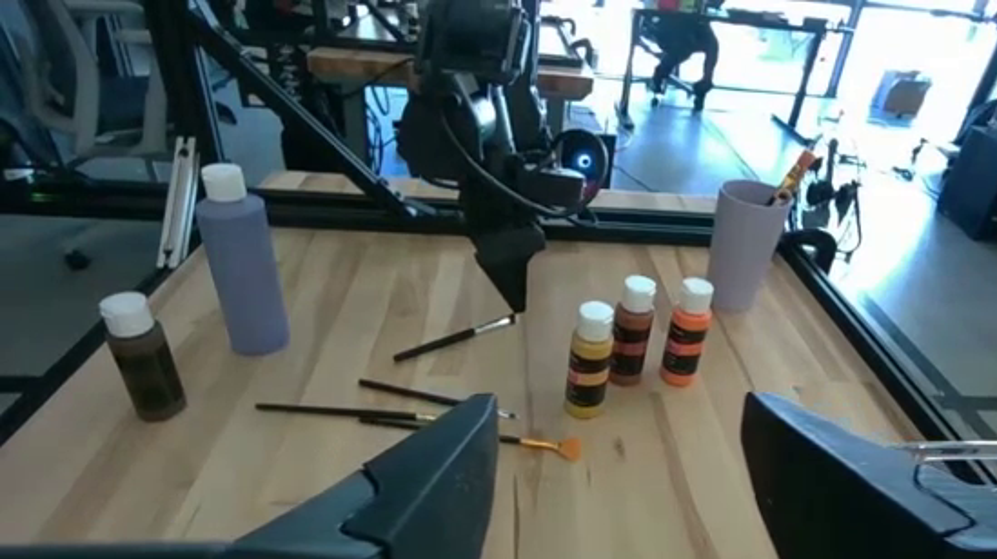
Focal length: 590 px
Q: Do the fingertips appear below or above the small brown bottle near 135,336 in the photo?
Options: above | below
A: below
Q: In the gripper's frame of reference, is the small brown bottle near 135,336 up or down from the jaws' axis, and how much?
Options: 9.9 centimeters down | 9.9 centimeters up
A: 9.9 centimeters down
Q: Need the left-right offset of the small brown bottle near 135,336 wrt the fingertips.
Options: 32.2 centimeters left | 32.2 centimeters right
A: 32.2 centimeters left
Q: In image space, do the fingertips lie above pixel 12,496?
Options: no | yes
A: yes
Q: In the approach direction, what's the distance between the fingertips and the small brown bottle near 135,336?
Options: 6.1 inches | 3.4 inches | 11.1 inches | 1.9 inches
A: 11.1 inches
